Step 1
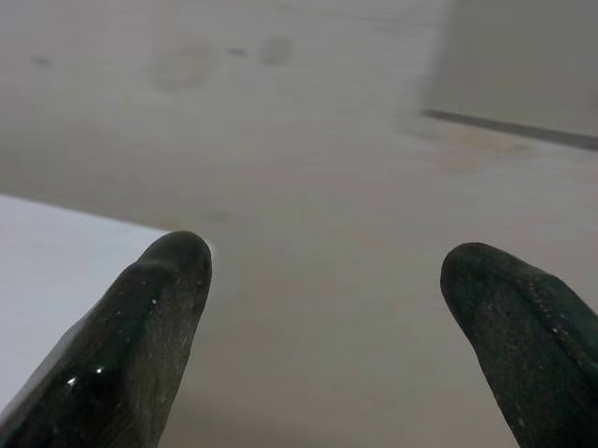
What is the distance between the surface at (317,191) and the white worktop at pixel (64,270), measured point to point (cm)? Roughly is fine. about 24 centimeters
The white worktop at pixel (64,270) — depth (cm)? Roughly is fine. about 28 centimeters
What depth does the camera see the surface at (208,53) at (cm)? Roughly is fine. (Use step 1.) about 37 centimeters
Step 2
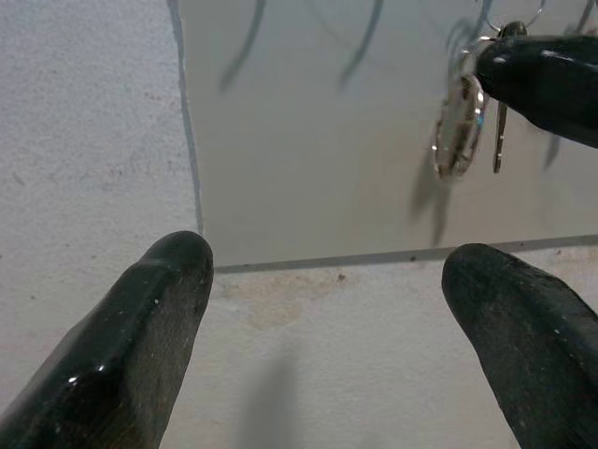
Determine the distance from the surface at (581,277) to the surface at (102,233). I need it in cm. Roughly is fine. about 34 centimeters
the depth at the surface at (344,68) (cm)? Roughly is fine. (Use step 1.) about 35 centimeters
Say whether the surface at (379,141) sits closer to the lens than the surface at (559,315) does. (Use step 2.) nope
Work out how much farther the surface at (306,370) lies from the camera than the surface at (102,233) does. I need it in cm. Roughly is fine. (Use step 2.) about 7 centimeters
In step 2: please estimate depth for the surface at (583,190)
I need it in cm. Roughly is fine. about 26 centimeters
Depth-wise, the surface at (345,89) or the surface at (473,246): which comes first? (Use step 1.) the surface at (473,246)
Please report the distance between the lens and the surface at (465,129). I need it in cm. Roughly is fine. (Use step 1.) about 35 centimeters
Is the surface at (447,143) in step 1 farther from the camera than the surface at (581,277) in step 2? yep
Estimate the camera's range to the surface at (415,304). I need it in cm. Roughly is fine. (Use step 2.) about 28 centimeters
